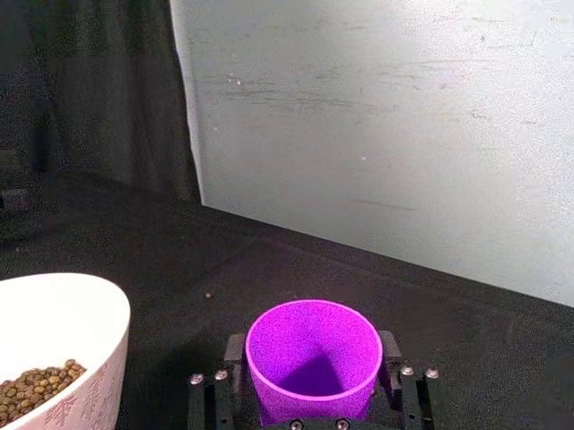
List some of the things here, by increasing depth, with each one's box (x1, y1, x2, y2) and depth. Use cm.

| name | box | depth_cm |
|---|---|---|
| white bowl | [0, 273, 130, 430] | 23.0 |
| black curtain | [0, 0, 199, 202] | 81.2 |

